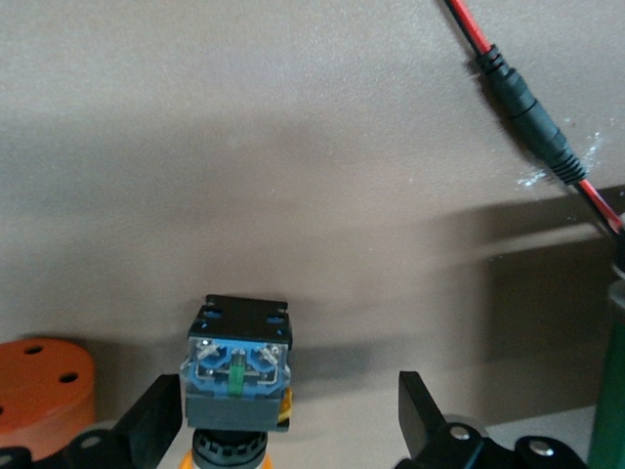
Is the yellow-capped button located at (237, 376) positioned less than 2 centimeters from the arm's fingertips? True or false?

False

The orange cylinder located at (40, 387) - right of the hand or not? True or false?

False

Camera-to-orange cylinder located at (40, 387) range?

12.5 centimeters

